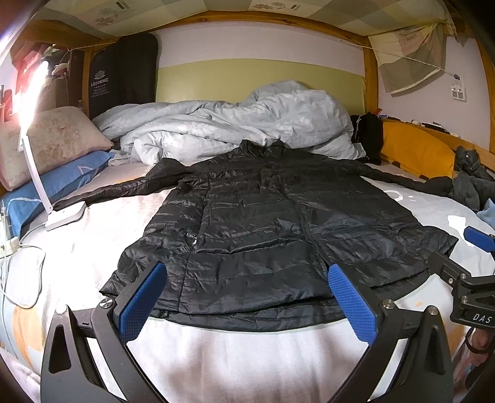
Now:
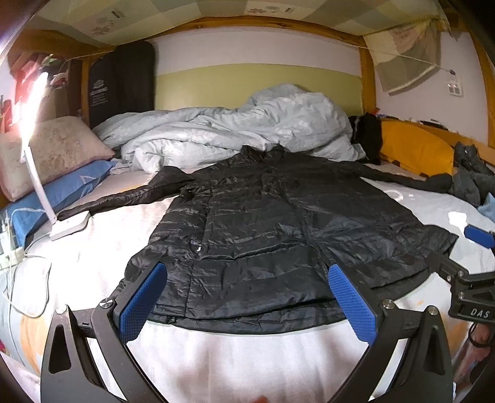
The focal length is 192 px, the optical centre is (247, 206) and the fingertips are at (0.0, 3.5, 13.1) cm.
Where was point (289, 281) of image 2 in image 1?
[287, 277]
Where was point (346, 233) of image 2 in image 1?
[345, 230]
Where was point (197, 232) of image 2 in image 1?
[193, 224]
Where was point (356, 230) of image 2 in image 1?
[356, 228]
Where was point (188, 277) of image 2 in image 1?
[182, 270]
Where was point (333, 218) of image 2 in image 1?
[333, 215]
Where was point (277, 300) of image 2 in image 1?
[274, 296]
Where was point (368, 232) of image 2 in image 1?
[368, 230]
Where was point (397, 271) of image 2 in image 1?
[397, 271]
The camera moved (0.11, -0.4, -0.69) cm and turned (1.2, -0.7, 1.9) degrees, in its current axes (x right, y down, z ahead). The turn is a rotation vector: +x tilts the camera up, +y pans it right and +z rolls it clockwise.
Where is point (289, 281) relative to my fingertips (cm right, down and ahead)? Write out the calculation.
Same point in image 1: (287, 277)
Lens distortion: small
Without the rotation = (287, 277) rotated by (-1.2, 0.7, -1.9) degrees = (292, 280)
Parallax in x = 292 - 289 = 3 px, too small to triangulate
Depth ≈ 20.2 cm
Right of the camera ≈ 4.8 cm
Down from the camera ≈ 8.4 cm
Offset = (right, down, depth) - fingertips = (4.8, 8.4, 20.2) - (0.0, 3.5, 13.1) = (4.8, 4.9, 7.1) cm
Would closing now pinch that exact spot? no
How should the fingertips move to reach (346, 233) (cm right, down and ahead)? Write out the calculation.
Same point in image 1: (345, 230)
Lens distortion: too large to triangulate
Depth ≈ 27.4 cm
Right of the camera ≈ 15.8 cm
Down from the camera ≈ 4.2 cm
Offset = (right, down, depth) - fingertips = (15.8, 4.2, 27.4) - (0.0, 3.5, 13.1) = (15.8, 0.7, 14.3) cm
Would closing now pinch that exact spot? no
